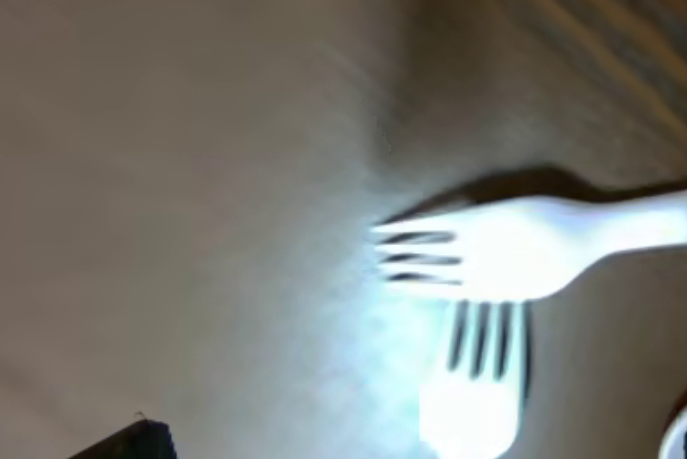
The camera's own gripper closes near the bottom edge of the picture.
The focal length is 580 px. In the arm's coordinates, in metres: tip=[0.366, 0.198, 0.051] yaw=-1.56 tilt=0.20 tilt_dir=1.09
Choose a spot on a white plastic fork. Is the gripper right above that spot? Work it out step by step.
White plastic fork: at (473, 392)
Spot straight below the gripper: (460, 297)
Offset right in the picture ≈ 0.005 m
Offset up in the picture ≈ -0.028 m
Picture right, in the arm's axes = (cos(yaw), sin(yaw)) = (cos(-1.56), sin(-1.56)) = (0.011, -1.000)
Picture up, in the arm's axes = (-sin(yaw), cos(yaw)) = (1.000, 0.011)
Move = offset right * picture right + offset up * picture up = 0.005 * (0.011, -1.000) + (-0.028) * (1.000, 0.011) = (-0.028, -0.005) m
Target = tip + move = (0.366, 0.198) + (-0.028, -0.005) = (0.338, 0.193) m
Length of the move = sqrt((-0.028)^2 + (-0.005)^2) = 0.028 m
Lined up (within 0.02 m)? 0.028 >= 0.02, so no
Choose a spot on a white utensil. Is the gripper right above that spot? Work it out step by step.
White utensil: at (513, 249)
Spot straight below the gripper: (460, 297)
Offset right in the picture ≈ 0.013 m
Offset up in the picture ≈ 0.015 m
Picture right, in the arm's axes = (cos(yaw), sin(yaw)) = (cos(-1.56), sin(-1.56)) = (0.011, -1.000)
Picture up, in the arm's axes = (-sin(yaw), cos(yaw)) = (1.000, 0.011)
Move = offset right * picture right + offset up * picture up = 0.013 * (0.011, -1.000) + 0.015 * (1.000, 0.011) = (0.015, -0.013) m
Target = tip + move = (0.366, 0.198) + (0.015, -0.013) = (0.381, 0.185) m
Length of the move = sqrt(0.015^2 + (-0.013)^2) = 0.01985 m
Lined up (within 0.02 m)? 0.01985 < 0.02, so yes
